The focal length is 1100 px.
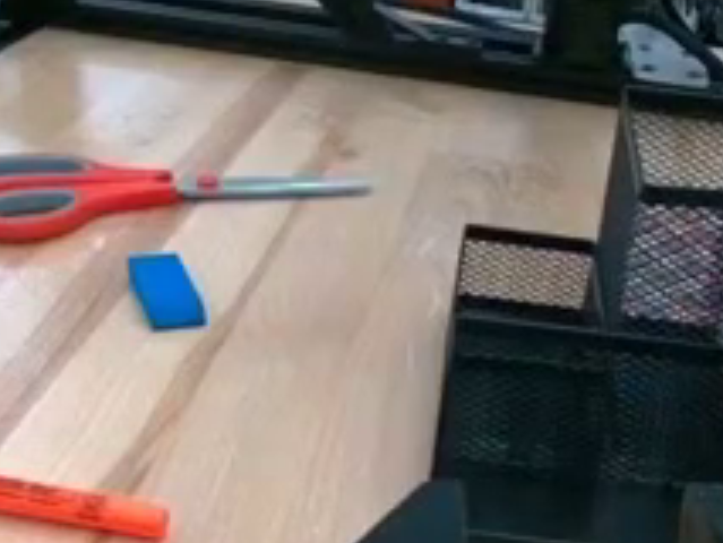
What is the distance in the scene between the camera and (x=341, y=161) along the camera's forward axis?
0.577m

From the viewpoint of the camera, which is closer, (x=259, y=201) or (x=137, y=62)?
(x=259, y=201)

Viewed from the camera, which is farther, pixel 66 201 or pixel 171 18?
pixel 171 18

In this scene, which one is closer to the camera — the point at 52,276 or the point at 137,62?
the point at 52,276

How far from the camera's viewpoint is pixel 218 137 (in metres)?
0.592

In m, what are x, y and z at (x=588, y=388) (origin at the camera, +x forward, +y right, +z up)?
(0.338, 0.072, -0.037)

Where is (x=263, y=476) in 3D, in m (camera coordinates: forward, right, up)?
(0.340, -0.030, -0.064)

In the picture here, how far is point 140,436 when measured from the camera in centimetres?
35.4

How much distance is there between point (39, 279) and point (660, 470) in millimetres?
250

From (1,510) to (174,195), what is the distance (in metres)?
0.222

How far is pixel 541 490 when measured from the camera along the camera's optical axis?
0.339m

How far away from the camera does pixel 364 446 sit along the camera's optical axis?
14.06 inches

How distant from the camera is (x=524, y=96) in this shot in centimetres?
70.4

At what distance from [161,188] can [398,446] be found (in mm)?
205

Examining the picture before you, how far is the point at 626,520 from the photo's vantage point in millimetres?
329

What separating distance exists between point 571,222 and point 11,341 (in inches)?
10.47

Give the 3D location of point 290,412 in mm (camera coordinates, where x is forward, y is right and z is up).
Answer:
(372, -23, -48)

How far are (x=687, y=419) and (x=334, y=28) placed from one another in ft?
1.515

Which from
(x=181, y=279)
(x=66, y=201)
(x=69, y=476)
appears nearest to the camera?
(x=69, y=476)

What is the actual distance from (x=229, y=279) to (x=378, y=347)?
0.253 feet

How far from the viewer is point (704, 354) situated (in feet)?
1.063

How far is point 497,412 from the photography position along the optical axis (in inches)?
13.92

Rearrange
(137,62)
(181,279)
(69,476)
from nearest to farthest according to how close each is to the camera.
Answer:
1. (69,476)
2. (181,279)
3. (137,62)
